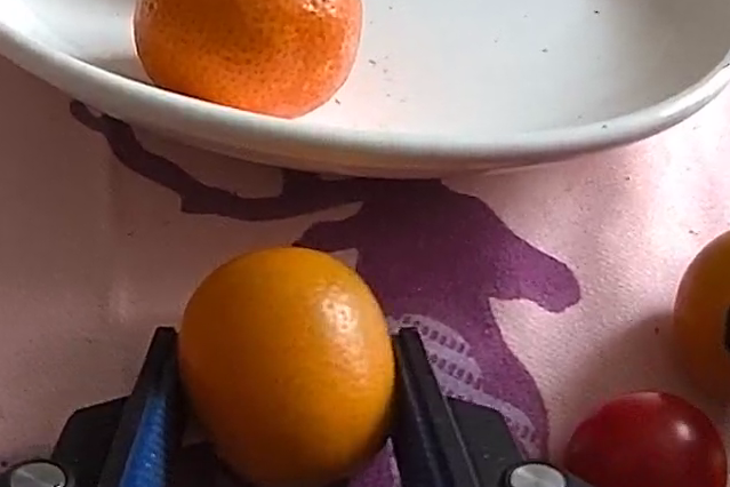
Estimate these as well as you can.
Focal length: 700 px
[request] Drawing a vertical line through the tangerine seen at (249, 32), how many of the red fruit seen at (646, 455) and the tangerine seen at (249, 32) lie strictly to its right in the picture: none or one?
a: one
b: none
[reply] a
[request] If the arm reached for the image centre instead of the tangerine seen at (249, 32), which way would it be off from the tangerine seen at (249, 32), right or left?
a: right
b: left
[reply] a
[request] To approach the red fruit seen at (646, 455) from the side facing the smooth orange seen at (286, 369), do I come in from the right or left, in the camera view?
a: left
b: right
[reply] a
